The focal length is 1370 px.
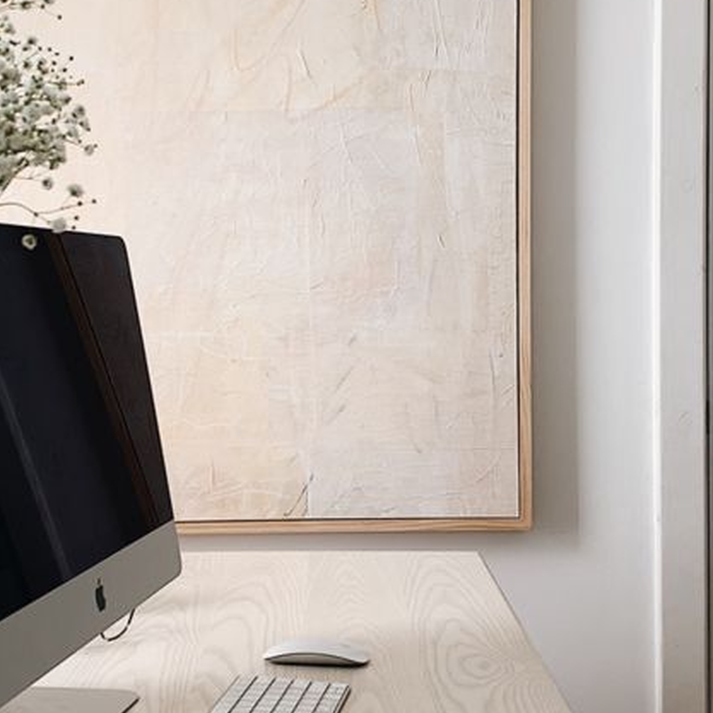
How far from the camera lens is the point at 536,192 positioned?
98.5 inches

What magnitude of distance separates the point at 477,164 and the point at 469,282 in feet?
0.69

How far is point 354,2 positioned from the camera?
245cm

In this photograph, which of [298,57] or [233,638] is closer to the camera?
[233,638]

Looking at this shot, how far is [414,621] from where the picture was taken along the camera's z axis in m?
1.64

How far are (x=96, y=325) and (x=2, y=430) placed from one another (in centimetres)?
35

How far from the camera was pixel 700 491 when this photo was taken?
2.49 meters

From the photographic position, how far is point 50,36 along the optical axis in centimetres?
245

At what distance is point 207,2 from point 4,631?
161 cm

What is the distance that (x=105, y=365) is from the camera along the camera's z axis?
4.86 feet

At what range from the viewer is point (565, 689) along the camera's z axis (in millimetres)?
2531

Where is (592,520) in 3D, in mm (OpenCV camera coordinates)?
(435, 303, 2529)

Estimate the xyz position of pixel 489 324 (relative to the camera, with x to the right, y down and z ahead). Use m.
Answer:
(0.24, -0.06, 2.47)

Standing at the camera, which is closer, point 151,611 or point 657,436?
point 151,611

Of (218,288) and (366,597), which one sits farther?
(218,288)

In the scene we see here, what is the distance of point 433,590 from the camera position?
1.80 metres

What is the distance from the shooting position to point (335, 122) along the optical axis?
246 cm

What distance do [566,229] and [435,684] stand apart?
4.26 ft

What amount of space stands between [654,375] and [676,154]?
0.40 meters

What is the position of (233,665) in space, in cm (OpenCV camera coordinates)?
(-13, 33, 147)

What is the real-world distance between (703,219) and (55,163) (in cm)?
187
